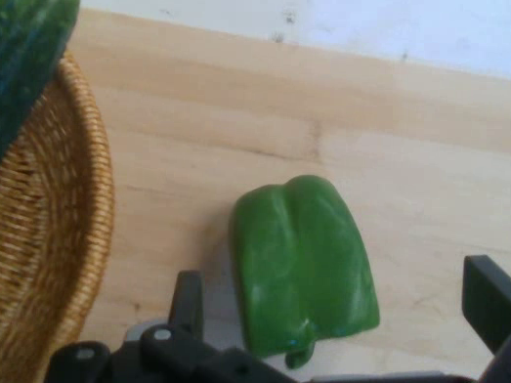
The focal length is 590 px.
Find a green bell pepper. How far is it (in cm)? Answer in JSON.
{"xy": [303, 264], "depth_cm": 25.7}
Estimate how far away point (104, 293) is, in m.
0.311
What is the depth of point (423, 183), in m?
0.332
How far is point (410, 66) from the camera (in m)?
0.348
